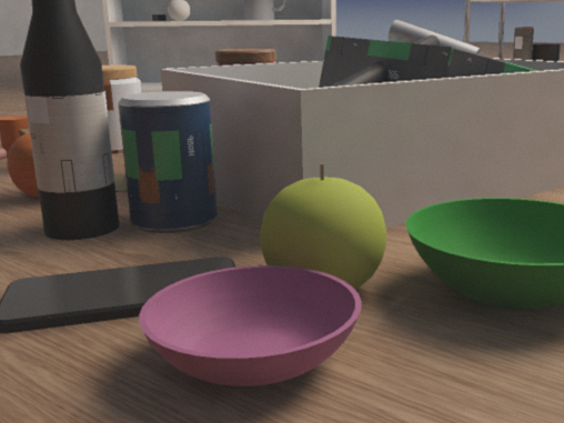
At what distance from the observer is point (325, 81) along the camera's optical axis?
73.4 centimetres

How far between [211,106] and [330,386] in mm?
374

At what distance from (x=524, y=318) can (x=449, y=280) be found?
0.049 meters

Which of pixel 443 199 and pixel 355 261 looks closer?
pixel 355 261

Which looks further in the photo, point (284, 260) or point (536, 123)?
point (536, 123)

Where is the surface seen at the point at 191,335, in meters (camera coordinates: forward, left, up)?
(0.353, 0.048, -0.066)

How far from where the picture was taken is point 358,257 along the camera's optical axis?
0.381 metres

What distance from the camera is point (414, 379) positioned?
31.4 cm

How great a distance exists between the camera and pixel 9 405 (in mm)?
313

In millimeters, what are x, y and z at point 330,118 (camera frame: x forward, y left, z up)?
(495, -37, 71)

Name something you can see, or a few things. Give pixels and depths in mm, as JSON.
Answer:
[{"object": "phone", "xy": [91, 294], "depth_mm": 414}, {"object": "bottle", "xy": [66, 103], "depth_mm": 518}]

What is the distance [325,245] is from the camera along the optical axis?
375 mm

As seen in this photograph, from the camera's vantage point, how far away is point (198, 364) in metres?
0.288

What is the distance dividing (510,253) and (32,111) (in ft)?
1.232

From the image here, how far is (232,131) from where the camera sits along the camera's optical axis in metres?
0.593

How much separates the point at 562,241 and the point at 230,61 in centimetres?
48.9

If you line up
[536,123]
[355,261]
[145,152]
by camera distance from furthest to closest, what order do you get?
[536,123] → [145,152] → [355,261]

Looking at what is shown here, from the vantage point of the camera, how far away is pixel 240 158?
0.588 m
